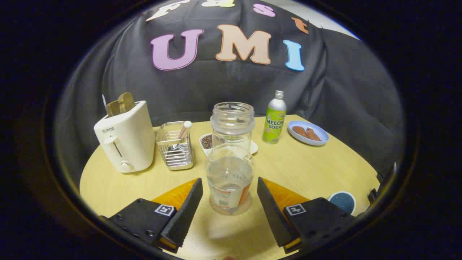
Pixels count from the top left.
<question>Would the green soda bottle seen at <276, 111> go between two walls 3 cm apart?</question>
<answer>nope</answer>
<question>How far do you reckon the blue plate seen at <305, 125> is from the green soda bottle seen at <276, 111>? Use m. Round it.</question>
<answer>0.29 m</answer>
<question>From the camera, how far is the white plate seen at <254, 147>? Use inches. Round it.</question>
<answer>13 in</answer>
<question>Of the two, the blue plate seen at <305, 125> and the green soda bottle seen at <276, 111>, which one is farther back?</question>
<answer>the blue plate</answer>
